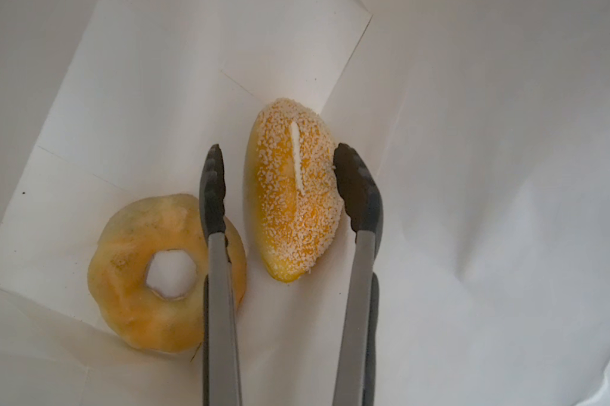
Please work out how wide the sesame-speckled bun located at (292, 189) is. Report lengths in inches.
1.7 inches

